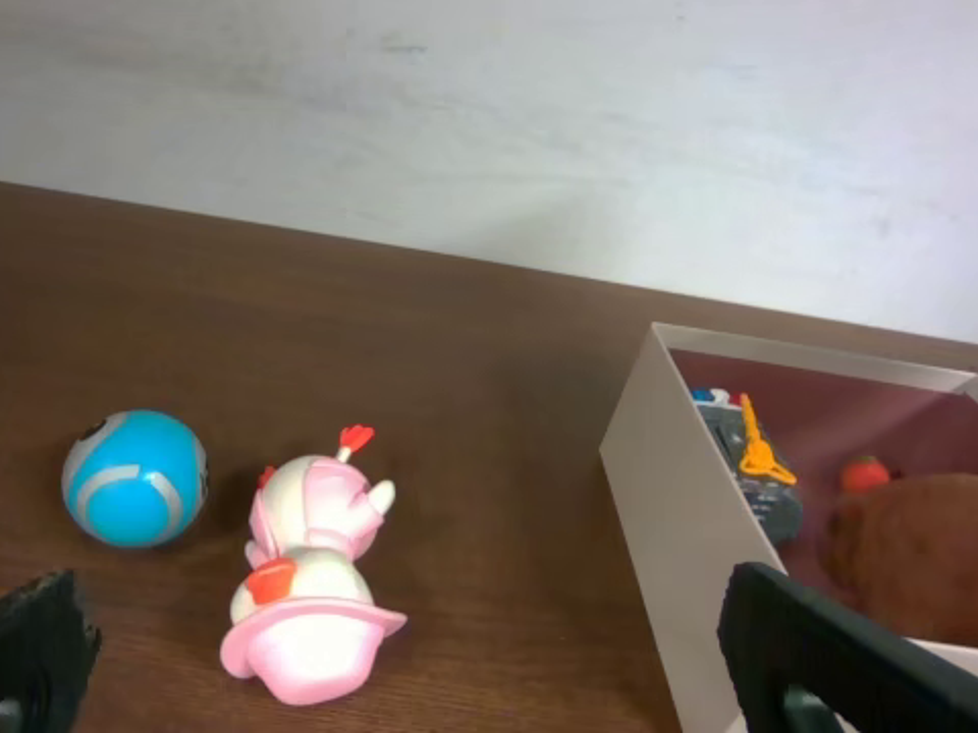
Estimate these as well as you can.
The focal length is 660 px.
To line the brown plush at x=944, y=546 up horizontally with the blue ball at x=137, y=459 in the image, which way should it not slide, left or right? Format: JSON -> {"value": "right"}
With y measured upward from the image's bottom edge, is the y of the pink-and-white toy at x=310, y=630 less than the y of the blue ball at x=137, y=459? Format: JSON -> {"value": "yes"}
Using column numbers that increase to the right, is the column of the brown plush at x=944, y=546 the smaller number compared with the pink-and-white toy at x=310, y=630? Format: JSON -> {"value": "no"}
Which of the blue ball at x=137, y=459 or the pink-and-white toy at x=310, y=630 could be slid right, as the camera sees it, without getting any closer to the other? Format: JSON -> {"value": "the pink-and-white toy"}
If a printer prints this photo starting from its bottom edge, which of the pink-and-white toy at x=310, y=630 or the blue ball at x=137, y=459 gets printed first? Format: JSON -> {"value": "the pink-and-white toy"}
